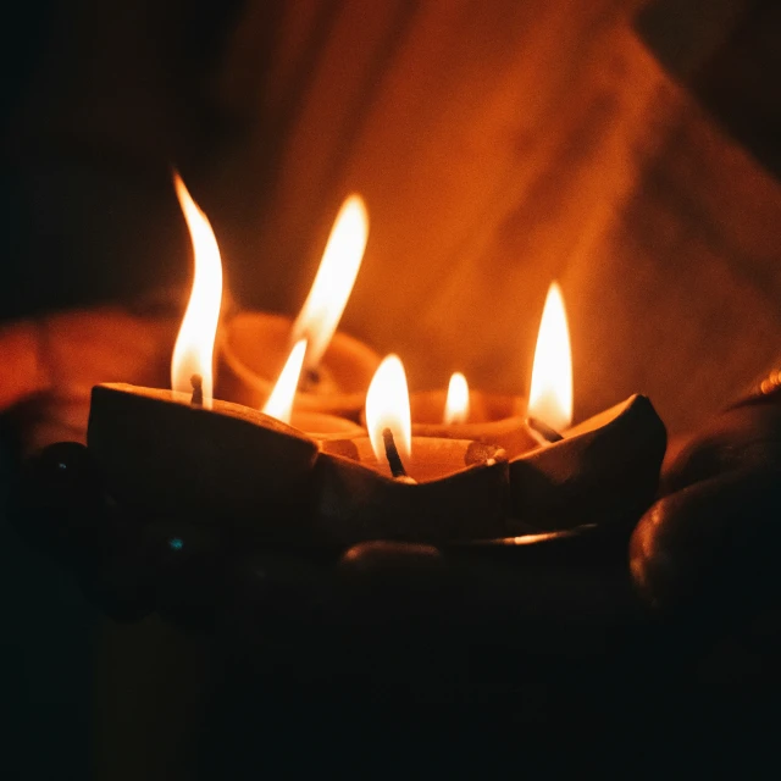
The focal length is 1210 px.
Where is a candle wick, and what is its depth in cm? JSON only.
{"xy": [393, 454], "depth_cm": 28.7}
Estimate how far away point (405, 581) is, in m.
0.26
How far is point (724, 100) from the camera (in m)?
0.39
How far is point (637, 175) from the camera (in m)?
0.41
